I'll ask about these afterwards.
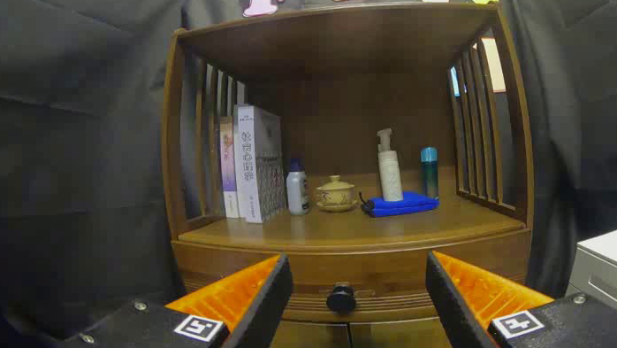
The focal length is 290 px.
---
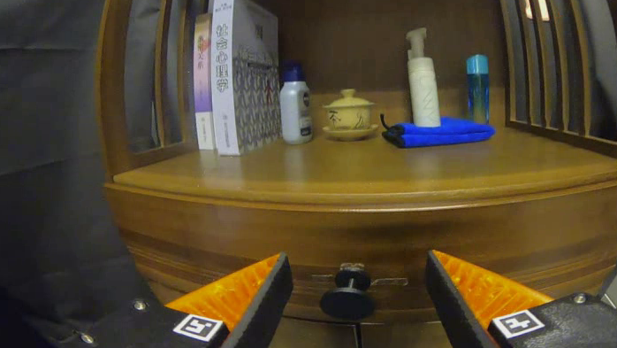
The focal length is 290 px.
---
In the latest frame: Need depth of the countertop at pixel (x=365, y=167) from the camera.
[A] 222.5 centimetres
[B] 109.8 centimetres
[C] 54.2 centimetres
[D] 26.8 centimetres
D
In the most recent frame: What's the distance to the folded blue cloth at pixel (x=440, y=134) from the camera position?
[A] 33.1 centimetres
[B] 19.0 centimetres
A
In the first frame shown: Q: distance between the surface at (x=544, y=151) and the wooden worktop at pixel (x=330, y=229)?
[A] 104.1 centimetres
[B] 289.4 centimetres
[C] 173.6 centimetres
A
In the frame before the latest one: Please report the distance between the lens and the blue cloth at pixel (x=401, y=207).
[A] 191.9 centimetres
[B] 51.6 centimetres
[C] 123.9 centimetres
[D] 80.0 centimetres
B
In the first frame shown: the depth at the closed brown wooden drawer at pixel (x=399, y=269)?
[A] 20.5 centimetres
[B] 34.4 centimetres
B
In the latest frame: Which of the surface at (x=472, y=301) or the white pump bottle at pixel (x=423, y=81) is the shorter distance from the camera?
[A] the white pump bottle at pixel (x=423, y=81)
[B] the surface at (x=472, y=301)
B
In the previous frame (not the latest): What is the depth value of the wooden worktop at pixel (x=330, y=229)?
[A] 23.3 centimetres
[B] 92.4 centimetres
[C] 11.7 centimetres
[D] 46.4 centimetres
D
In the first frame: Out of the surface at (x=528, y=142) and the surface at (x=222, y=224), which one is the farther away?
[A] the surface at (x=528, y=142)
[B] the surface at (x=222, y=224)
B
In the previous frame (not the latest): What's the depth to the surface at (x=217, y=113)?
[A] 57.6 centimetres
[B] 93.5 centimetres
A
